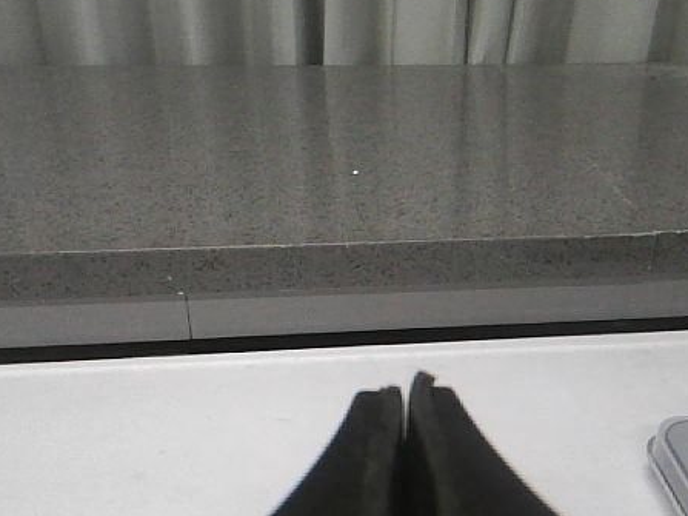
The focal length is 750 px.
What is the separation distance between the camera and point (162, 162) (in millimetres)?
754

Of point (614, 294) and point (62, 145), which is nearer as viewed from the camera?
point (614, 294)

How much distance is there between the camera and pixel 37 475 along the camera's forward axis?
502mm

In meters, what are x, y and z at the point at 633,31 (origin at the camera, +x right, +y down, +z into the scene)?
(0.449, -0.351, 1.148)

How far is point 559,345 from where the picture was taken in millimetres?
615

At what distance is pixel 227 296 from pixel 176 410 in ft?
0.32

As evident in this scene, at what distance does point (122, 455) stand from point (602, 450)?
12.67 inches

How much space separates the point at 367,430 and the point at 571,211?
1.828ft

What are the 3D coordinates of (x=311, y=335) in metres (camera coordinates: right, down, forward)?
(-0.026, 0.064, 0.626)

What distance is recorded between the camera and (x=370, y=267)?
23.19 inches

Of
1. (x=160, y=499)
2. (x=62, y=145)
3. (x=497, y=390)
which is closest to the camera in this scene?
(x=160, y=499)

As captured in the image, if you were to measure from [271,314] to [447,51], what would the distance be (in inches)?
26.19

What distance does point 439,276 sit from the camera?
1.951 feet

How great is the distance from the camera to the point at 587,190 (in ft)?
2.20

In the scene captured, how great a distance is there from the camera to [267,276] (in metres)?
0.59

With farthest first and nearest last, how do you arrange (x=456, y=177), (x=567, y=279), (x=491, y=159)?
(x=491, y=159)
(x=456, y=177)
(x=567, y=279)

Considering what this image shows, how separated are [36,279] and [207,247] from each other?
0.419 feet

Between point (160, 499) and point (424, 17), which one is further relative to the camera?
point (424, 17)

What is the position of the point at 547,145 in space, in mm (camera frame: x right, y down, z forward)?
(216, -120, 790)

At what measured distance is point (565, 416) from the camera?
535mm

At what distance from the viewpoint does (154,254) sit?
0.58 metres

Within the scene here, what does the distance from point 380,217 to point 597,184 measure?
0.22m

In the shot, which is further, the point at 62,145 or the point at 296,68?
the point at 296,68
